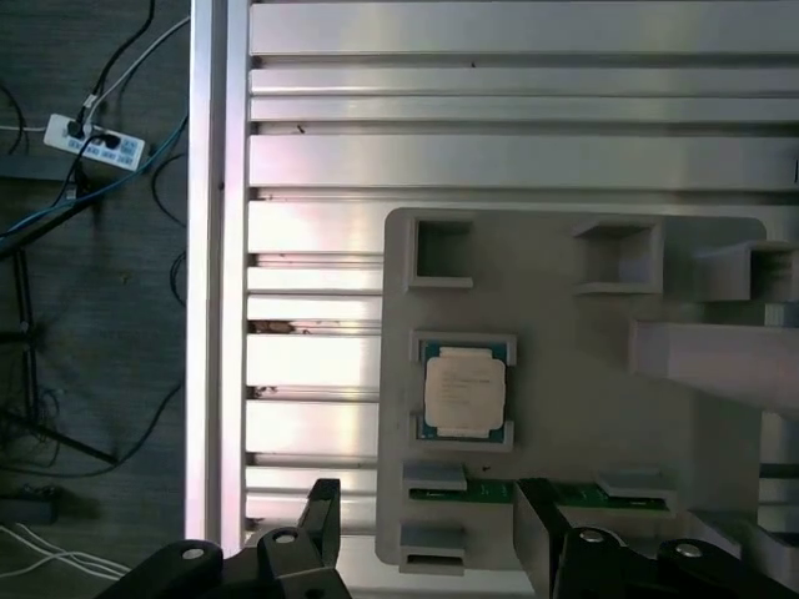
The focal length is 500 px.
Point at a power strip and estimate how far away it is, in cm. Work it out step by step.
Position in the image: (126, 156)
Endpoints: (46, 128), (142, 156)
Span in the image = √((142 − 46)² + (156 − 128)²) = 100 px
Physical span ≈ 24.0 cm
Distance = focal length × physical span / span in the image = 500 × 24.0 / 100 = 120.0 cm
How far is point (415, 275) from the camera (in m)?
0.248
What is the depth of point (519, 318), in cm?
28.3
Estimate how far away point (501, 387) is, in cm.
26.9
